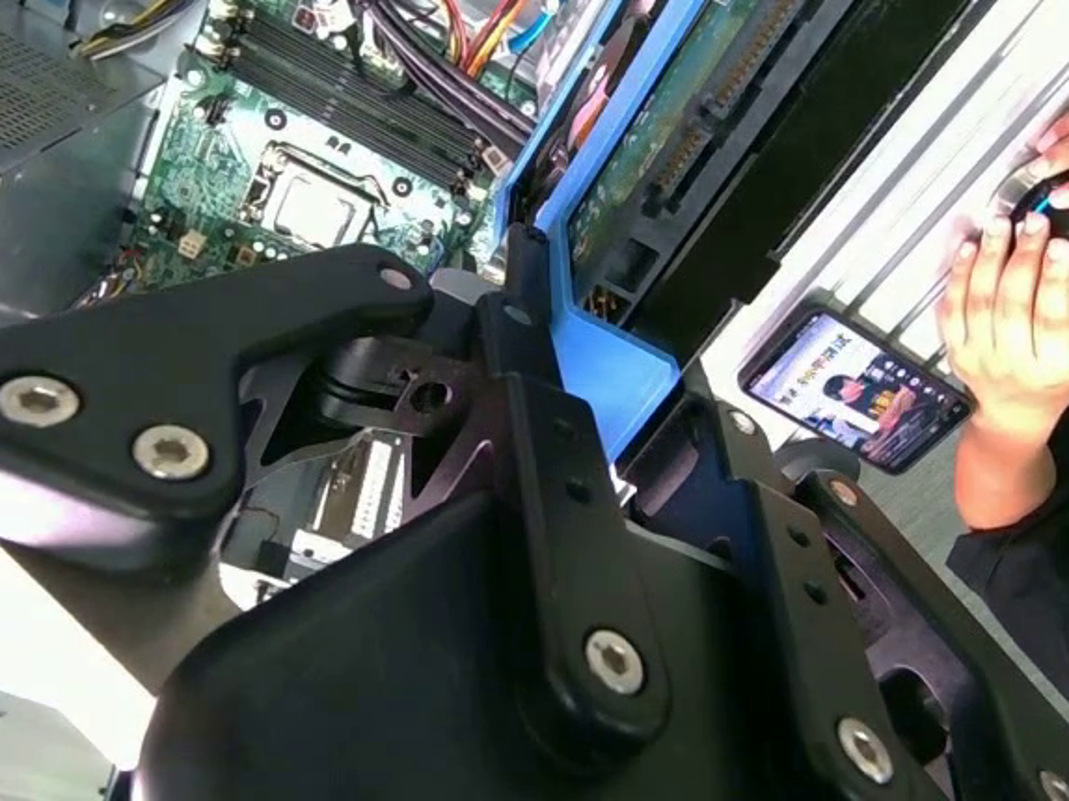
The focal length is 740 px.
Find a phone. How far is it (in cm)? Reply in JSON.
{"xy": [831, 377], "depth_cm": 49.5}
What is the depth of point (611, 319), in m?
0.139
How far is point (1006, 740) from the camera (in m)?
0.082
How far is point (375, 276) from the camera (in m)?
0.108
